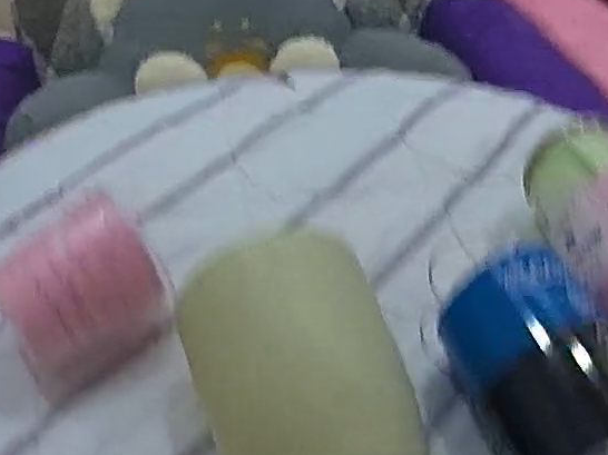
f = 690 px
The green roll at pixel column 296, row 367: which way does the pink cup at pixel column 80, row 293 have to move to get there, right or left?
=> right
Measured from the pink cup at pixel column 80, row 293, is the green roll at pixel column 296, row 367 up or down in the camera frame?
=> down
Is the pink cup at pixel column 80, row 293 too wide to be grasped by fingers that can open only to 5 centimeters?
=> yes
